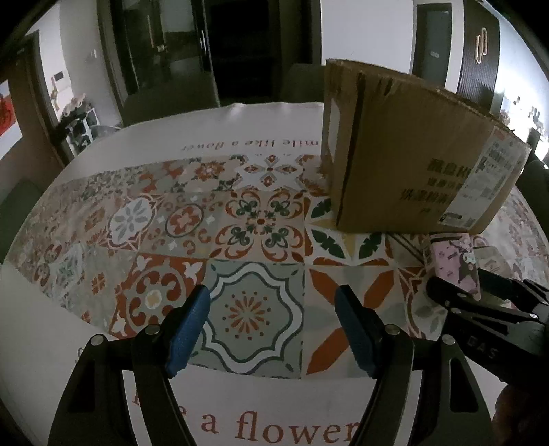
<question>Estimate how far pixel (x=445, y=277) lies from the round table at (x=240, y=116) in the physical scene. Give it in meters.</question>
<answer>0.489</answer>
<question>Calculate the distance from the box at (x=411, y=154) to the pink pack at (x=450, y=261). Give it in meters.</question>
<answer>0.101</answer>
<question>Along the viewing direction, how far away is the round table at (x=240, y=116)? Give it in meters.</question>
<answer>0.438</answer>
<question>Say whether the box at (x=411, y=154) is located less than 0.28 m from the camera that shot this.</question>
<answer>yes</answer>
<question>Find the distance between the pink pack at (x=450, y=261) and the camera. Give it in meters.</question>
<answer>0.138</answer>
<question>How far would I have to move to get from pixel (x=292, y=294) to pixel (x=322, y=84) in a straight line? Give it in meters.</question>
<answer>0.569</answer>
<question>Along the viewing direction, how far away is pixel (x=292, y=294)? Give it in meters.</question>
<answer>0.171</answer>
